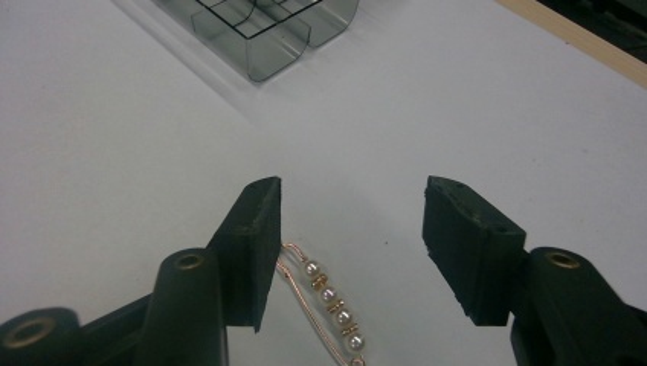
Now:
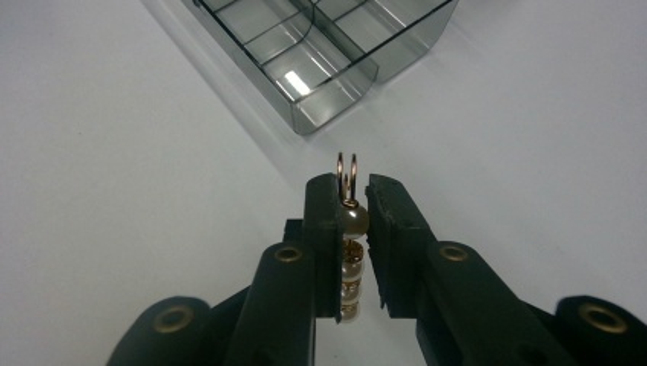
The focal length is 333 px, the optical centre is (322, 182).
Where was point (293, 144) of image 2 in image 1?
[247, 91]
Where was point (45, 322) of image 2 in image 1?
[15, 239]
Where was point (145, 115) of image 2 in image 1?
[110, 72]
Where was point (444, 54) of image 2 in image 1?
[360, 30]
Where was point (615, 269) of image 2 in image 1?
[497, 162]
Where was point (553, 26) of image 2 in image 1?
[434, 15]
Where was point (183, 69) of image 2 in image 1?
[144, 39]
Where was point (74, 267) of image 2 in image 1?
[44, 192]
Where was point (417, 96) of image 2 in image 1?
[342, 58]
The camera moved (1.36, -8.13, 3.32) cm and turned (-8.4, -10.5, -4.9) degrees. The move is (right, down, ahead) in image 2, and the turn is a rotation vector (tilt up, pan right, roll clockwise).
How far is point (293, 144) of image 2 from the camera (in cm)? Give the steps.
Same point in image 1: (247, 91)
Lens distortion: small
Without the rotation = (247, 91) rotated by (8.4, 10.5, 4.9) degrees = (317, 35)
Parallax in y = 35 - 144 = -109 px
Pixels from centre = 35 - 182 = -147 px
Depth = (focal length * move down - pixels from centre * move ahead) / parallax = (333 * (-8.13) - (-147) * 3.32) / (-109) = (-2707.29 - (-488.04)) / (-109) = -2219.25 / (-109) = 20.4 cm
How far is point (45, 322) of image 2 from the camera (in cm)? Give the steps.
Same point in image 1: (15, 239)
Lens distortion: small
Without the rotation = (15, 239) rotated by (8.4, 10.5, 4.9) degrees = (113, 165)
Parallax in y = 165 - 322 = -157 px
Pixels from centre = 165 - 182 = -17 px
Depth = (focal length * move down - pixels from centre * move ahead) / parallax = (333 * (-8.13) - (-17) * 3.32) / (-157) = (-2707.29 - (-56.44)) / (-157) = -2650.85 / (-157) = 16.9 cm
